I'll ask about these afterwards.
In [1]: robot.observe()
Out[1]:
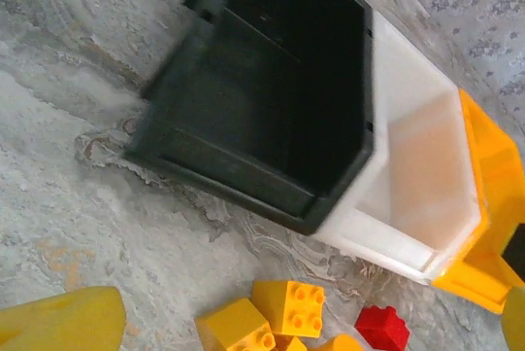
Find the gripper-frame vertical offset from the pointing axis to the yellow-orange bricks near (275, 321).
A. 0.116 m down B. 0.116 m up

A

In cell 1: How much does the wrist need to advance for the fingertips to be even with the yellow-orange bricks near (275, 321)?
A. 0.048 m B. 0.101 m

B

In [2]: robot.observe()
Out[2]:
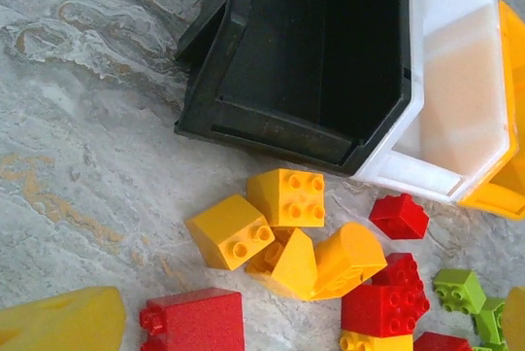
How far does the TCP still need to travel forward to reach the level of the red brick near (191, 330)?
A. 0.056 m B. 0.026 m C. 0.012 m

A

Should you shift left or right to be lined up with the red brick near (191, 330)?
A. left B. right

A

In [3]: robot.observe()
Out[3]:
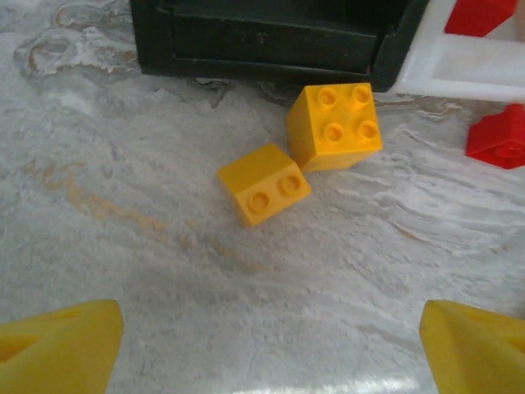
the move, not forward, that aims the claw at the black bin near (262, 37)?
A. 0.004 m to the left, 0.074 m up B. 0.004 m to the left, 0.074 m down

A

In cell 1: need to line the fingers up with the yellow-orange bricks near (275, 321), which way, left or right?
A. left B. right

A

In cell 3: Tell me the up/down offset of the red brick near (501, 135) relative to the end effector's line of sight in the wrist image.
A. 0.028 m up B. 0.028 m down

A

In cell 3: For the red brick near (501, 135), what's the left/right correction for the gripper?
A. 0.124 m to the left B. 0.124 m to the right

B

